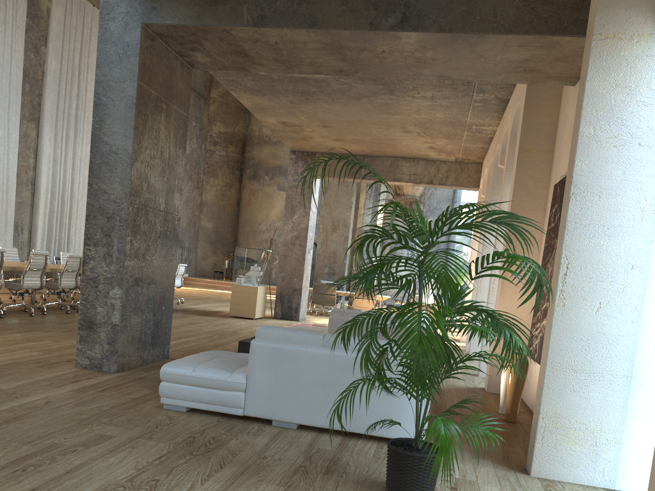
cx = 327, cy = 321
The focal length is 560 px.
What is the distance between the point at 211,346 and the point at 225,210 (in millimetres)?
21517

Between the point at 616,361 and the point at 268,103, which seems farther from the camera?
the point at 268,103

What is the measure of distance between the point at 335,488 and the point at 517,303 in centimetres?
408

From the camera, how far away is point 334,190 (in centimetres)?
1960

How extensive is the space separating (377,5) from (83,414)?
13.3 ft

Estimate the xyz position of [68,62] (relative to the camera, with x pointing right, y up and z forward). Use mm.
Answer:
(-7674, 7671, 16632)

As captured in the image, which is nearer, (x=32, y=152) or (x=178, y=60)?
(x=178, y=60)

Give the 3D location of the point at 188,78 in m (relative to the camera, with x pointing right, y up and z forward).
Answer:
(-1.53, 2.66, 6.17)

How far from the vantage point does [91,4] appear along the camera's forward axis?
57.1 ft

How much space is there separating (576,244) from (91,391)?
382cm

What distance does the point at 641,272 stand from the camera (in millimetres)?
3456

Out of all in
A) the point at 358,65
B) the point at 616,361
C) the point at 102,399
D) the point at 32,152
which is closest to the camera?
the point at 616,361

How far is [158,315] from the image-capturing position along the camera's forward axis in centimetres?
614

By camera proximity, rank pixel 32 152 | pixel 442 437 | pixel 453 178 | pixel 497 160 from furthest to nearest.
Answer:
1. pixel 32 152
2. pixel 453 178
3. pixel 497 160
4. pixel 442 437

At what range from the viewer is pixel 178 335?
28.0ft

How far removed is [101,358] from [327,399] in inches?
102

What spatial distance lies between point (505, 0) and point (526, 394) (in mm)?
3823

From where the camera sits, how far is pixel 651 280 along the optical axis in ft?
110

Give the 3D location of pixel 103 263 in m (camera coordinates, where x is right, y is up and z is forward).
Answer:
(-2.14, 0.56, 5.38)

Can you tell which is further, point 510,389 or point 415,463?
point 510,389

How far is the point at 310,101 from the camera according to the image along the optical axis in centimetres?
895

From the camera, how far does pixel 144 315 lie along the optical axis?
230 inches

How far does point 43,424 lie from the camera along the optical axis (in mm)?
3660
